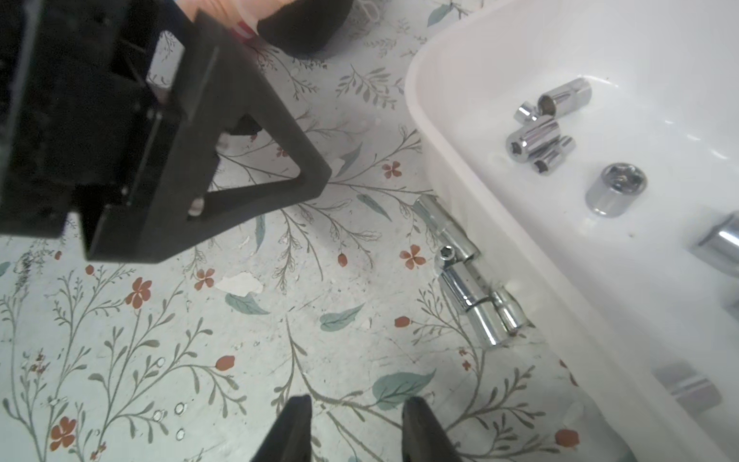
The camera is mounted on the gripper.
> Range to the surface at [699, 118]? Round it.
around 19 cm
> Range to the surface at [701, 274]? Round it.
around 17 cm
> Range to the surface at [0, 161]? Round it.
around 7 cm
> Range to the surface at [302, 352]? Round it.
around 18 cm
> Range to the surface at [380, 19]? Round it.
around 31 cm
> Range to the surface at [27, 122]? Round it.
around 7 cm
